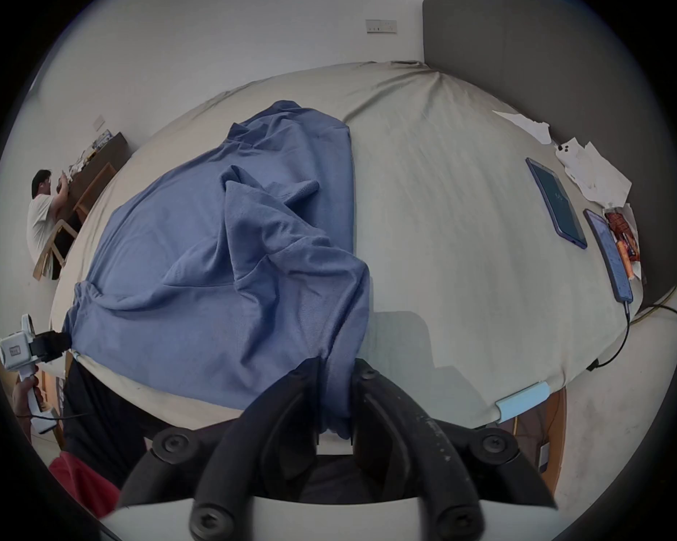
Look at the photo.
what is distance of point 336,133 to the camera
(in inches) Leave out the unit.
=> 9.7
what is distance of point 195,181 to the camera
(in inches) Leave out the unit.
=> 10.1
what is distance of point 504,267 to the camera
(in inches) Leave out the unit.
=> 5.7
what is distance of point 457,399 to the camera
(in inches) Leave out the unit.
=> 4.3
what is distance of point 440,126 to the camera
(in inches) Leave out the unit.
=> 10.5
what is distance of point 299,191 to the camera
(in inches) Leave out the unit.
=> 7.5
